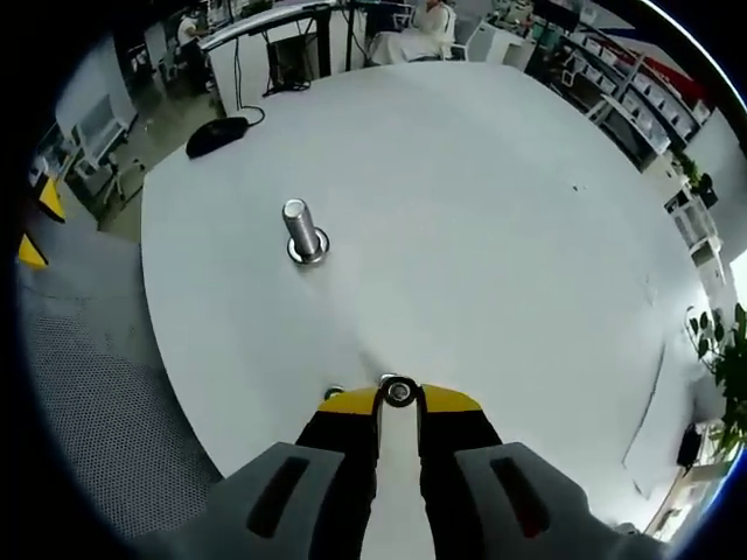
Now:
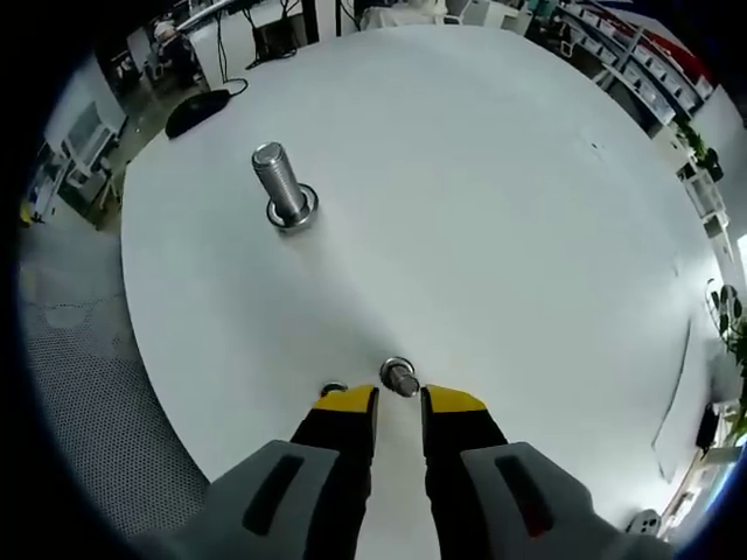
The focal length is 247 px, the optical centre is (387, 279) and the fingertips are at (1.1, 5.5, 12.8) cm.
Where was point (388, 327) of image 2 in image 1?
[385, 347]
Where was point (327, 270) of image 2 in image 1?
[336, 299]
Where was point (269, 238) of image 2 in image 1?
[285, 269]
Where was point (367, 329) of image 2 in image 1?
[367, 349]
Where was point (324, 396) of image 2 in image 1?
[327, 398]
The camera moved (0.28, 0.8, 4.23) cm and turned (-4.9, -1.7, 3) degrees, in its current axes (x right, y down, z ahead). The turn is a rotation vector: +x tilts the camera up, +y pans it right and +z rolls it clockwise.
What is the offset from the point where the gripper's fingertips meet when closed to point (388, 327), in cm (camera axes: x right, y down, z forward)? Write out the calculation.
Same point in image 1: (385, 347)
Lens distortion: small
Corrected for the turn = (385, 347) rotated by (4.9, 1.7, -3) degrees = (395, 325)
Shift in x = 395 − 388 = 7 px, too small to triangulate
Estimated depth ≈ 14.5 cm
Right of the camera = (x − centre x) × depth / focal length = (388 − 387) × 14.5 / 247 = 0.1 cm
Down from the camera = (y − centre y) × depth / focal length = (327 − 279) × 14.5 / 247 = 2.8 cm
From the fingertips = (right, down, depth) − fingertips = (0.1, 2.8, 14.5) − (1.1, 5.5, 12.8) = (-1.0, -2.7, 1.7) cm
Would the fingertips close on that exact spot? no
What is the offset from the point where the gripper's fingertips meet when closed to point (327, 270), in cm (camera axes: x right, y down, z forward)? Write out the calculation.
Same point in image 1: (336, 299)
Lens distortion: small
Corrected for the turn = (336, 299) rotated by (4.9, 1.7, -3) degrees = (344, 280)
Shift in x = 344 − 327 = 17 px
Pixels from centre = 344 − 387 = -43 px
Depth = (focal length × move right − pixels from centre × move ahead) / shift = (247 × 0.28 − (-43) × 4.23) / 17 = (69.16 − (-181.89)) / 17 = 251.05 / 17 = 14.8 cm
Right of the camera = (x − centre x) × depth / focal length = (327 − 387) × 14.8 / 247 = -3.6 cm
Down from the camera = (y − centre y) × depth / focal length = (270 − 279) × 14.8 / 247 = -0.5 cm
From the fingertips = (right, down, depth) − fingertips = (-3.6, -0.5, 14.8) − (1.1, 5.5, 12.8) = (-4.7, -6.0, 2.0) cm
Would the fingertips close on that exact spot? no
